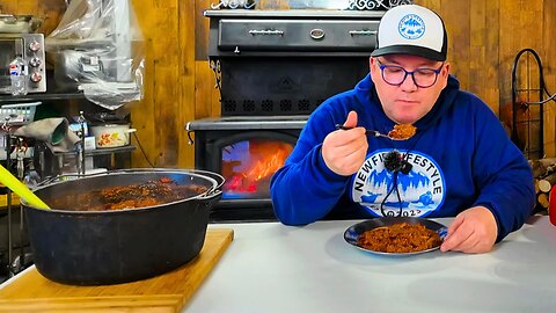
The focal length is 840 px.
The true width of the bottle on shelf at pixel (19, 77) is 0.07 meters.
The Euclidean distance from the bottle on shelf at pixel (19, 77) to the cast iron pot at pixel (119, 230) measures 2.20 meters.
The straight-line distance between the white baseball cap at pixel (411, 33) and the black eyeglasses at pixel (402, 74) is 0.11 meters.
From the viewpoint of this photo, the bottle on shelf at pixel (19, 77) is 3.61 meters away.
